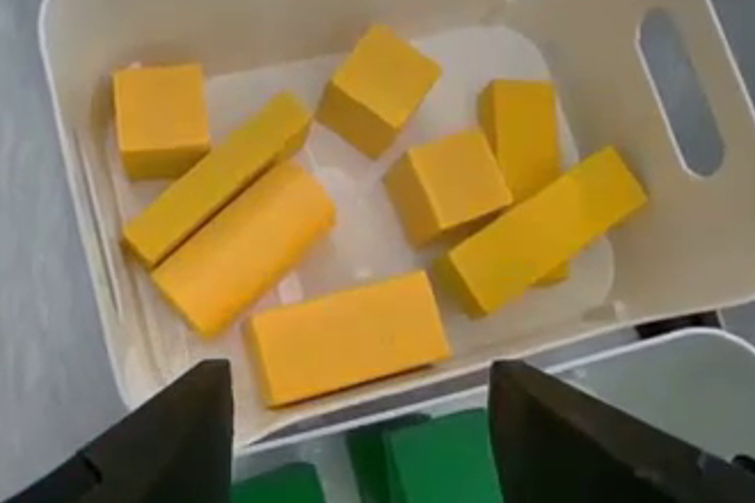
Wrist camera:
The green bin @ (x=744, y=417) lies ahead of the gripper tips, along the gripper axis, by 8.7 centimetres.
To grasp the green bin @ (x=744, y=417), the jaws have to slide right.
